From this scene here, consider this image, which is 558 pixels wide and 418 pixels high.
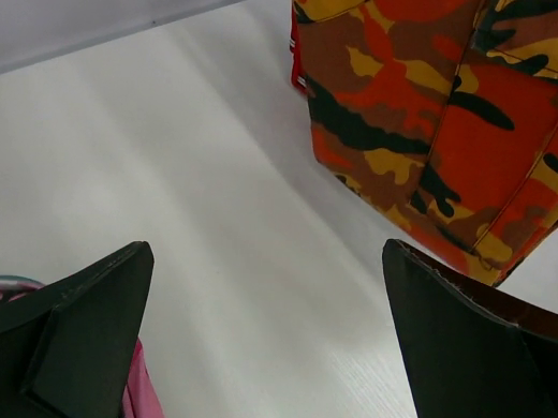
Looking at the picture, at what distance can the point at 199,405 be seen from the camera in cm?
42.7

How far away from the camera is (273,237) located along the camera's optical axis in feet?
1.753

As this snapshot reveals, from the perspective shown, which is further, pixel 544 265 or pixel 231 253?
pixel 544 265

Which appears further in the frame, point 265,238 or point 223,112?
point 223,112

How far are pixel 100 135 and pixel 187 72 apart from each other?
0.567 ft

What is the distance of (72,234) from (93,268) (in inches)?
16.38

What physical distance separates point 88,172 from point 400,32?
0.403 m

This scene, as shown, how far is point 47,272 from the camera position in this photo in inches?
17.98

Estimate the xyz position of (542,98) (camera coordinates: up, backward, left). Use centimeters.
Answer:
(7.2, -27.5, -17.1)

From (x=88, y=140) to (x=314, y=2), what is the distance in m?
0.354

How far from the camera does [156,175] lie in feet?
1.782

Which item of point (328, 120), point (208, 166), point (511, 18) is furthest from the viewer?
point (208, 166)

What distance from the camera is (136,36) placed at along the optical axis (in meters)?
0.655

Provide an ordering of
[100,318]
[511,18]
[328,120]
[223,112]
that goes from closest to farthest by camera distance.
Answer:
[100,318] → [511,18] → [328,120] → [223,112]

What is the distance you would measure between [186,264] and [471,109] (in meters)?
0.341

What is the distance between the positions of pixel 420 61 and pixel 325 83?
0.105m

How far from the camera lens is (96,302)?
0.102 m

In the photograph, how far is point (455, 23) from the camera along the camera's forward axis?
29.0cm

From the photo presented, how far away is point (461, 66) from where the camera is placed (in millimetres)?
307

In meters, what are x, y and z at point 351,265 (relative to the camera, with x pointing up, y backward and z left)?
(-0.071, -0.539, -0.091)

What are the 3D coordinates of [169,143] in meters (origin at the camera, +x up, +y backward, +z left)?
(0.091, -0.571, 0.152)

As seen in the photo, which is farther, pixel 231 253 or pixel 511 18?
pixel 231 253

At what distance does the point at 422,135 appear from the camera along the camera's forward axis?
0.370 metres
